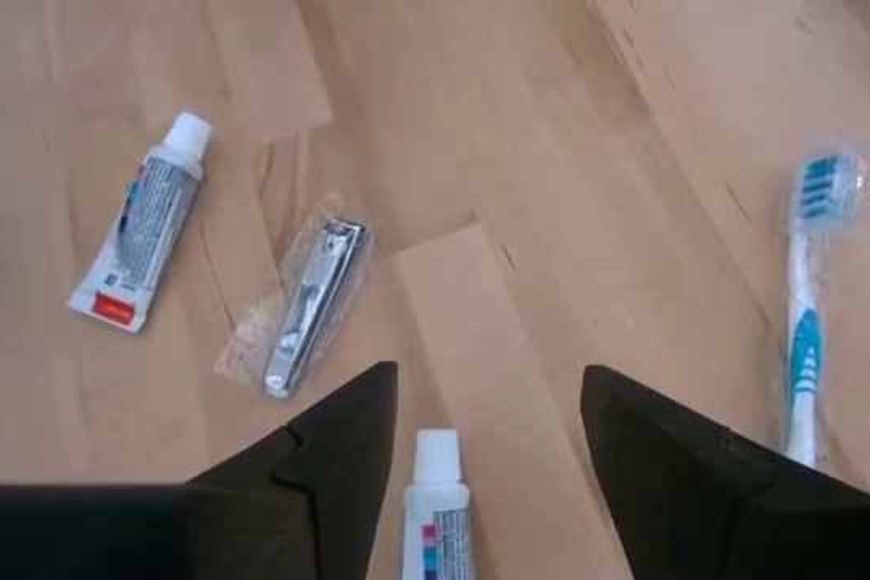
If this photo were flipped vertically, top to bottom, would the wrapped blue toothbrush at (806, 306) be on the left or right side of the wrapped nail clipper at (303, 306)? Answer: right
Imagine showing someone this image flipped left-to-right; which object would they see farther right, the small white tube at (435, 524) or the wrapped blue toothbrush at (806, 306)? Answer: the small white tube
Starting at the wrapped nail clipper at (303, 306) and applying the offset to the small white tube at (435, 524) twice, on which side of the small white tube at (435, 524) do you land, left or right? Answer: right
Pulling a blind down over this picture from the top, which disappears first: the wrapped blue toothbrush at (806, 306) or the small white tube at (435, 524)? Answer: the wrapped blue toothbrush
